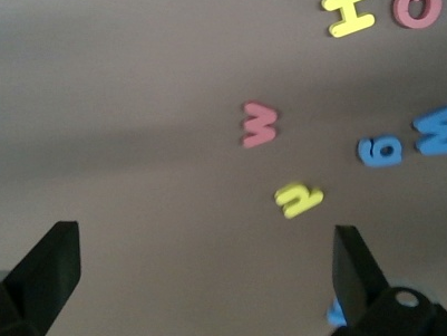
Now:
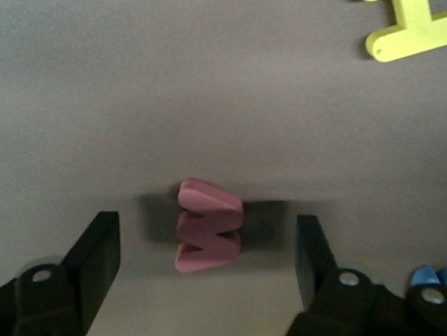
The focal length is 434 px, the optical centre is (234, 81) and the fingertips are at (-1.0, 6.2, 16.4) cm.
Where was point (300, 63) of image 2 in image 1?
[300, 40]
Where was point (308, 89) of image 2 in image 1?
[304, 52]
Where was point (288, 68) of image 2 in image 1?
[294, 43]
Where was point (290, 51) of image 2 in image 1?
[295, 35]
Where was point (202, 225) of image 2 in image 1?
[256, 122]
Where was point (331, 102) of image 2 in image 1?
[315, 57]
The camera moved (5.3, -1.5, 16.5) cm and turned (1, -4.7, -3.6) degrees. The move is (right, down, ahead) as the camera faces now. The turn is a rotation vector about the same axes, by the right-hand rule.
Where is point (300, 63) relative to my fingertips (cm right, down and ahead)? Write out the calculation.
Match in image 1: (300, 40)
Lens distortion: small
Corrected for the turn = (300, 40) rotated by (-1, 4.7, 3.6) degrees = (339, 52)
Parallax in x = 339 − 300 = 39 px
Pixels from centre = 339 − 234 = 105 px
Depth = (focal length × move right − pixels from centre × move ahead) / parallax = (434 × 5.3 − 105 × 16.5) / 39 = (2300.2 − 1732.5) / 39 = 567.7 / 39 = 14.6 cm
Right of the camera = (x − centre x) × depth / focal length = (300 − 234) × 14.6 / 434 = 2.2 cm
Down from the camera = (y − centre y) × depth / focal length = (63 − 81) × 14.6 / 434 = -0.6 cm
Offset = (right, down, depth) − fingertips = (2.2, -0.6, 14.6) − (-1.0, 6.2, 16.4) = (3.2, -6.8, -1.8) cm
Between the fingers? no
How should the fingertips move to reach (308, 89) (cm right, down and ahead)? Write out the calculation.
Match in image 1: (304, 52)
Lens distortion: small
Corrected for the turn = (304, 52) rotated by (-1, 4.7, 3.6) degrees = (342, 65)
Parallax in x = 342 − 308 = 34 px
Pixels from centre = 342 − 234 = 108 px
Depth = (focal length × move right − pixels from centre × move ahead) / parallax = (434 × 5.3 − 108 × 16.5) / 34 = (2300.2 − 1782) / 34 = 518.2 / 34 = 15.2 cm
Right of the camera = (x − centre x) × depth / focal length = (308 − 234) × 15.2 / 434 = 2.6 cm
Down from the camera = (y − centre y) × depth / focal length = (89 − 81) × 15.2 / 434 = 0.3 cm
Offset = (right, down, depth) − fingertips = (2.6, 0.3, 15.2) − (-1.0, 6.2, 16.4) = (3.6, -5.9, -1.2) cm
Between the fingers? no
